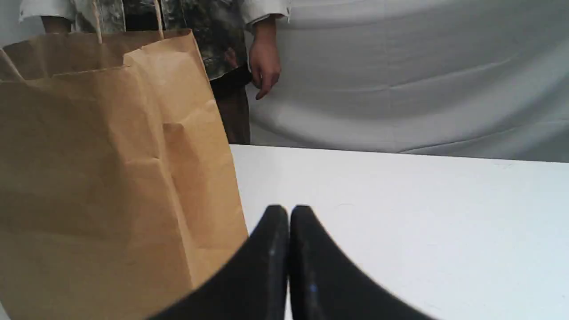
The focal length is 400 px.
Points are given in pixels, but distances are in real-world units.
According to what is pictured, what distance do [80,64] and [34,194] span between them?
15.0 centimetres

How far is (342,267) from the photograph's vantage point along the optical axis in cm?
8.1

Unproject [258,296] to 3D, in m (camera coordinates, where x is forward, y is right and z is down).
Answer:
(0.068, -0.005, 0.027)

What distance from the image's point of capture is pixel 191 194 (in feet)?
1.085

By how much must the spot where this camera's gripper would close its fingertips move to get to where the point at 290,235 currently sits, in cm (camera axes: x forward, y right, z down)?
(-2.2, 0.0, -0.5)

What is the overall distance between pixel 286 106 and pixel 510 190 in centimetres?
49.4

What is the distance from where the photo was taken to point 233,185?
39.2 cm

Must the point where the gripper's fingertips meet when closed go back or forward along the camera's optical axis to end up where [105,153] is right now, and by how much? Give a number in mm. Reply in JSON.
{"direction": "forward", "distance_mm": 117}

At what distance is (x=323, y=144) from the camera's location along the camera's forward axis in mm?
951

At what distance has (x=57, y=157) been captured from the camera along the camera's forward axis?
24.0 cm

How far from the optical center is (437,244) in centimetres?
47.1

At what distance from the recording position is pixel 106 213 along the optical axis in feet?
0.860

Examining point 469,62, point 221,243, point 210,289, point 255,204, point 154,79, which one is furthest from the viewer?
point 469,62

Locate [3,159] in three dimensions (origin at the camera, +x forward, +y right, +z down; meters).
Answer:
(0.244, -0.171, 0.014)

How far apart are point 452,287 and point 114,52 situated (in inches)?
15.55

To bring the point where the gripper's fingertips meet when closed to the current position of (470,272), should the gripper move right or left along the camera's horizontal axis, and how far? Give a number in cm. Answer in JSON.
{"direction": "right", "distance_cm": 19.3}

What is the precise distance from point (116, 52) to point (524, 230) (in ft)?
1.601

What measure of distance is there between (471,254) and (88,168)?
0.403m

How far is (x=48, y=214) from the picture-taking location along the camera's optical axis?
0.264 meters

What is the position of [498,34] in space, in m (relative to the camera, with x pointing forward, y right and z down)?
(0.736, 0.380, -0.183)

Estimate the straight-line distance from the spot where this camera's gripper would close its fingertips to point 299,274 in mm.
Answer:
39

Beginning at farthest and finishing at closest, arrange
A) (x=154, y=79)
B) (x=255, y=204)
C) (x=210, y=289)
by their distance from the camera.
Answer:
(x=255, y=204) → (x=154, y=79) → (x=210, y=289)

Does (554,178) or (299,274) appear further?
(554,178)

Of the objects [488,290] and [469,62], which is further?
[469,62]

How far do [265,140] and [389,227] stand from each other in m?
0.531

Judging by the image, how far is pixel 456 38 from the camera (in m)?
0.743

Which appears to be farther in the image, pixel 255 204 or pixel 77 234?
pixel 255 204
